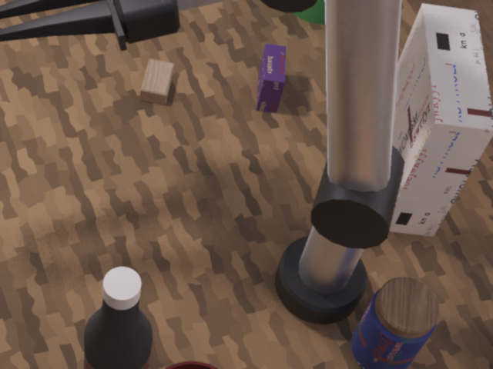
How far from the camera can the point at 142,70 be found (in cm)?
116.1

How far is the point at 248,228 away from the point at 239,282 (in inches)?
2.85

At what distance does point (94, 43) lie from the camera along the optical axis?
3.858ft

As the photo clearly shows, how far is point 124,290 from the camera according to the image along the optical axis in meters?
0.717

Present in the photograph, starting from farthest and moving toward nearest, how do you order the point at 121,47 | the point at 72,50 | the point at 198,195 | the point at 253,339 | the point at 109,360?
the point at 72,50, the point at 198,195, the point at 253,339, the point at 121,47, the point at 109,360

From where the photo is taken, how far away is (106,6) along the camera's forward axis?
836mm

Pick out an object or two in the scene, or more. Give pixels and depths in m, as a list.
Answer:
- box (439, 114): 0.914 m
- jar (395, 324): 0.877 m

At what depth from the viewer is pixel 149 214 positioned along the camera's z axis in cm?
103.7

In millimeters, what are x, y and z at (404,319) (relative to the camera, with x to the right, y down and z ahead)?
(153, 131, 882)

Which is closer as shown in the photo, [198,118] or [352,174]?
[352,174]

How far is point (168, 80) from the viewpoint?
113.0cm

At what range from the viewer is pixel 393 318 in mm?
880

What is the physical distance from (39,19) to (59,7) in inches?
1.37

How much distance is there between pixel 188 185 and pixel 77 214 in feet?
0.440

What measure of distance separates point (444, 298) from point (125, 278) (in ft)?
1.464

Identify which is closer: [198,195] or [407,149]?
[407,149]

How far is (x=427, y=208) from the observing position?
40.53 inches

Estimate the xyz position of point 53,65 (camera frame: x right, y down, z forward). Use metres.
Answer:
(-0.243, -0.150, 1.144)
